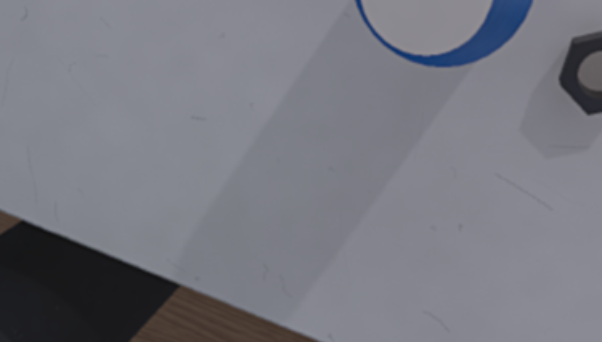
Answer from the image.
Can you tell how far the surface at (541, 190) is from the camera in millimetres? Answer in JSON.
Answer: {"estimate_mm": 332}
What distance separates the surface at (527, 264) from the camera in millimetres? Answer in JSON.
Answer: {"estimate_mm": 342}
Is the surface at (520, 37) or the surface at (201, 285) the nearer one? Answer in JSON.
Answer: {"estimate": "surface at (520, 37)"}
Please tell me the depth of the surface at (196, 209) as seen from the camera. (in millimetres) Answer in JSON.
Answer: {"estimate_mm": 371}
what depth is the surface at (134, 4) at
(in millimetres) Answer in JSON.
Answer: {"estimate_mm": 352}
